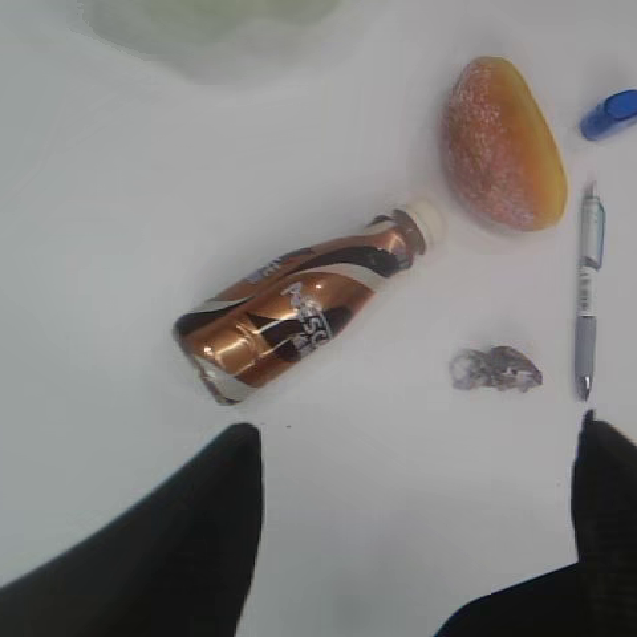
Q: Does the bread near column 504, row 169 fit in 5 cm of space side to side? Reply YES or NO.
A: NO
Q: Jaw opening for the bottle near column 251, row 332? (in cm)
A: That'd be about 5.1 cm.
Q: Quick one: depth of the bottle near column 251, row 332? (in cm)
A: 34.3 cm or so.
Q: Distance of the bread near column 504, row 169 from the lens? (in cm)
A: The depth is 38.4 cm.
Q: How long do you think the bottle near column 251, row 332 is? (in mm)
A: Best guess, 164 mm.
